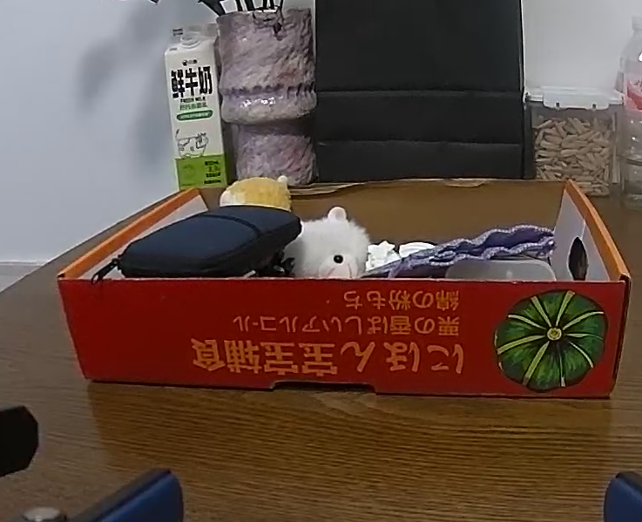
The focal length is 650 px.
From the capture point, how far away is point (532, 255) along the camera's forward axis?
37.1cm

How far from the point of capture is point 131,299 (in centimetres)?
37.2

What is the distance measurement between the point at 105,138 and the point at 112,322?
0.768 meters

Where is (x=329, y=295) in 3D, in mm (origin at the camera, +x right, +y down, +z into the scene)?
(4, 18, 340)

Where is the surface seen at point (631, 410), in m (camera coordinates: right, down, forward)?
(0.168, 0.079, 0.316)

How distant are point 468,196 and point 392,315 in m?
0.230

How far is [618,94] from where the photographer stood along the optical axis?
714 millimetres

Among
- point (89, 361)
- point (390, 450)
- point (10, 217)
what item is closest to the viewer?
point (390, 450)

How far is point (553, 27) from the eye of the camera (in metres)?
0.781

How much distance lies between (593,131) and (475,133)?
0.143 metres

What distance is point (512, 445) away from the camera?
0.302 metres

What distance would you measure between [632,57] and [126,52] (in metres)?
0.766

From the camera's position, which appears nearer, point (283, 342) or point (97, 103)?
point (283, 342)

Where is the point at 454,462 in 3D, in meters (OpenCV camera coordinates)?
(0.063, 0.096, 0.295)

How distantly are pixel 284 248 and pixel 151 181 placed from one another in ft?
2.229

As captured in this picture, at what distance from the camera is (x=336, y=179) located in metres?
0.825

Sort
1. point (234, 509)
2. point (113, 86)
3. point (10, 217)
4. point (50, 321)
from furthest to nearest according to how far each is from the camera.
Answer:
point (10, 217), point (113, 86), point (50, 321), point (234, 509)

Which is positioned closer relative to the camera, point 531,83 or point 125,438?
point 125,438

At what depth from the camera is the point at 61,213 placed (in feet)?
3.767

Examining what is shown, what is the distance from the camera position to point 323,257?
1.600 feet

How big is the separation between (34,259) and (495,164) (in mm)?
913

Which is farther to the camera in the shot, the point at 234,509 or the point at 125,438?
the point at 125,438

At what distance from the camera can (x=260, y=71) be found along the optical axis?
80.8 centimetres
